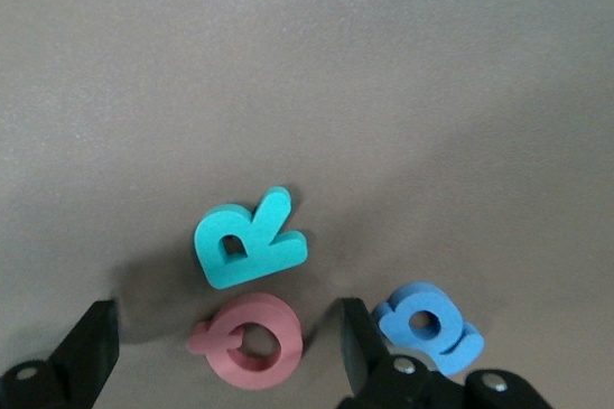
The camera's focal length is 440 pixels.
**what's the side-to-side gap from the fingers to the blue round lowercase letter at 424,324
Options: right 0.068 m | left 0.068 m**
right 0.068 m

